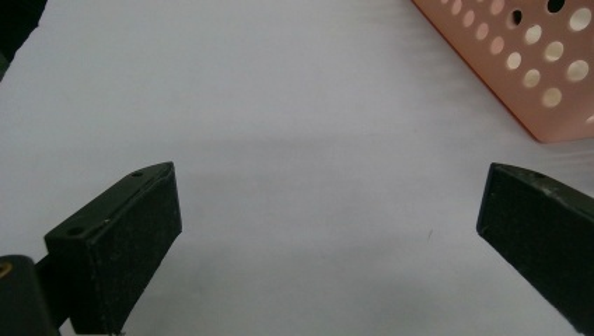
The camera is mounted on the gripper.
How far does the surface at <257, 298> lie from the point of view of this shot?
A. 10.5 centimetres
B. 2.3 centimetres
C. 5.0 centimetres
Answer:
A. 10.5 centimetres
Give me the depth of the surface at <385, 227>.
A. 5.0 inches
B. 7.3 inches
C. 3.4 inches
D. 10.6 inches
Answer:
A. 5.0 inches
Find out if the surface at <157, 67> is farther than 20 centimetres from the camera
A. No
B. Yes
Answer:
A. No
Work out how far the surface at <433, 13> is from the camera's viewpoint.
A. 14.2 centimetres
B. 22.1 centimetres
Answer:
B. 22.1 centimetres
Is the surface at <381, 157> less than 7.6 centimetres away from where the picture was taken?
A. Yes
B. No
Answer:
B. No
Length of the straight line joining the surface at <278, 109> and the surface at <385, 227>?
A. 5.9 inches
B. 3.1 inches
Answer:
B. 3.1 inches
